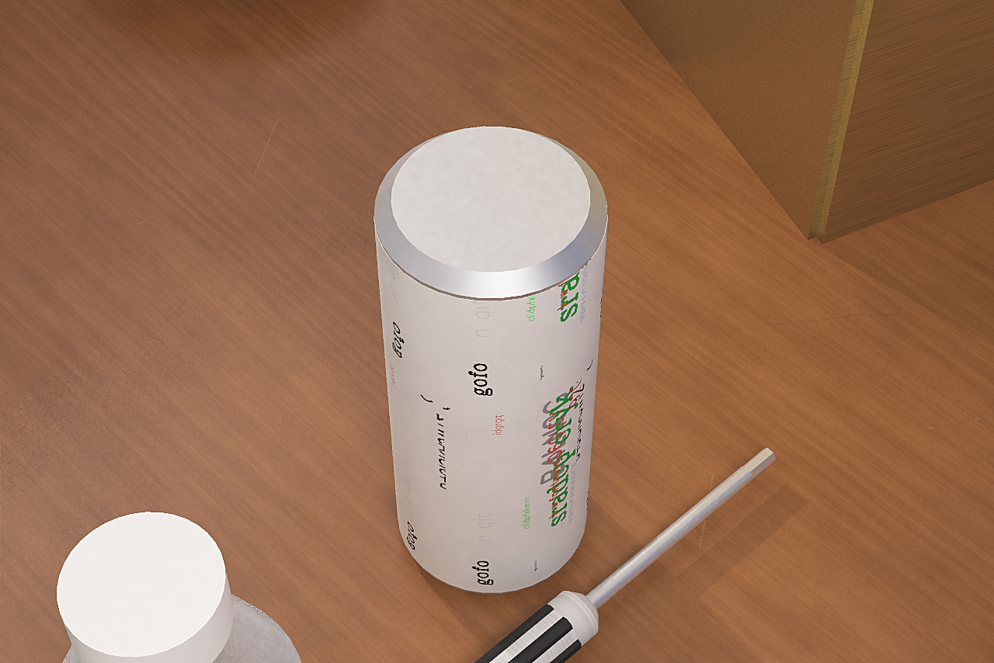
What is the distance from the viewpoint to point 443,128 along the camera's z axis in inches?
23.90

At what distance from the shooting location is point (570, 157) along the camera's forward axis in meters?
0.412

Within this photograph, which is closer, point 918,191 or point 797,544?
point 797,544

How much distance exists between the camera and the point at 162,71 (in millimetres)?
625

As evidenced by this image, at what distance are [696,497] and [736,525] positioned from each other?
0.014 meters

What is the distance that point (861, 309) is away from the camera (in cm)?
55.7

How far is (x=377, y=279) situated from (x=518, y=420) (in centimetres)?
14.9

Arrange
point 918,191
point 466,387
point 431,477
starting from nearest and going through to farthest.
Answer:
point 466,387 → point 431,477 → point 918,191

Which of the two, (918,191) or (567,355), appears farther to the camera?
(918,191)

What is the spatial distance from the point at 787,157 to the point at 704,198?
0.033 m

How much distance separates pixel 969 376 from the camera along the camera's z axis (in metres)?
0.541

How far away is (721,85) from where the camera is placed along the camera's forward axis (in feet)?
1.952

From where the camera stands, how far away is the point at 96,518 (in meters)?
0.509

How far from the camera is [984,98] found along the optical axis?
0.554 meters

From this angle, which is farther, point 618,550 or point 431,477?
point 618,550

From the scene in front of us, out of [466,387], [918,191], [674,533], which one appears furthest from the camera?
[918,191]

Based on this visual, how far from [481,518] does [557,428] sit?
3.8 centimetres

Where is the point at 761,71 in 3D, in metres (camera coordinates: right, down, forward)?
(0.083, -0.082, 0.564)

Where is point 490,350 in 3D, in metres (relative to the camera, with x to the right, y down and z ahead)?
(-0.001, 0.004, 0.405)

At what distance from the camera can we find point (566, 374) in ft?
1.388

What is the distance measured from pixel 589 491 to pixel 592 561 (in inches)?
0.92

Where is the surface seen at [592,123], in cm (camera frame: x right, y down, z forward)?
(3.3, -7.0, 60.8)

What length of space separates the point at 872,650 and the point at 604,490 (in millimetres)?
87
